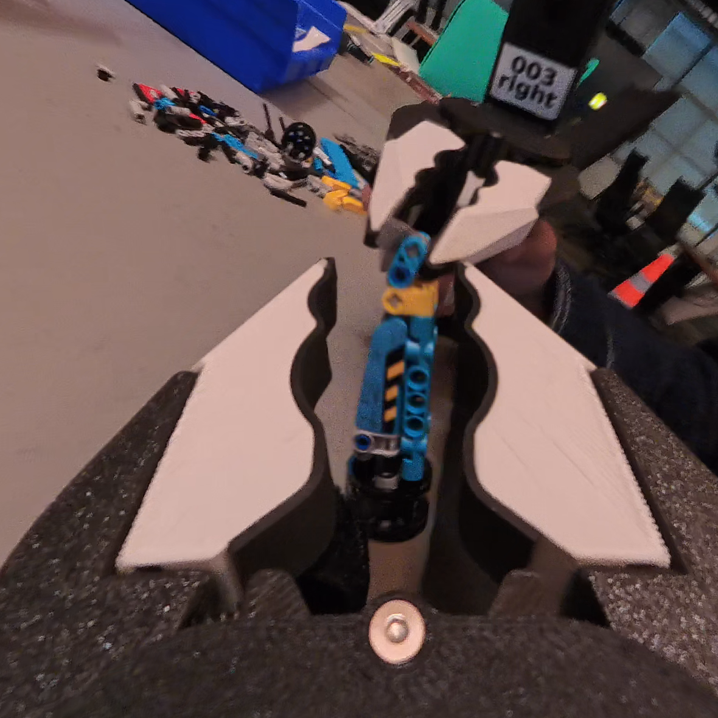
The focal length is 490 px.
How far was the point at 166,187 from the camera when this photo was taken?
315 millimetres

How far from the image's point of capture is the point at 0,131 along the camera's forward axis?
26.8cm

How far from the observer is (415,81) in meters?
1.129

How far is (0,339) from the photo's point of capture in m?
0.197

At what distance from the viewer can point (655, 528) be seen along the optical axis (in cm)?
6.5

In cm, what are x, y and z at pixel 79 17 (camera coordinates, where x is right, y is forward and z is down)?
(-22.8, 40.5, -28.6)

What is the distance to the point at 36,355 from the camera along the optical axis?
0.200 metres

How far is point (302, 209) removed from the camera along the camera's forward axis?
39.5 centimetres

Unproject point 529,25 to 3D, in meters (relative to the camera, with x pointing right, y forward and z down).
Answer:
(0.083, 0.215, -0.161)

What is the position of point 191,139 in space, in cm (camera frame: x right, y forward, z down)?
(-12.2, 36.6, -16.7)

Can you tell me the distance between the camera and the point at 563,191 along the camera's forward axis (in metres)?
0.201

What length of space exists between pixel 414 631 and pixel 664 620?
2.9cm

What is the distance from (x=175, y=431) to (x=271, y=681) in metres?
0.044

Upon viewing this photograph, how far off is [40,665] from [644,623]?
66 mm

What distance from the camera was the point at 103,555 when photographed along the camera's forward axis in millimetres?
69
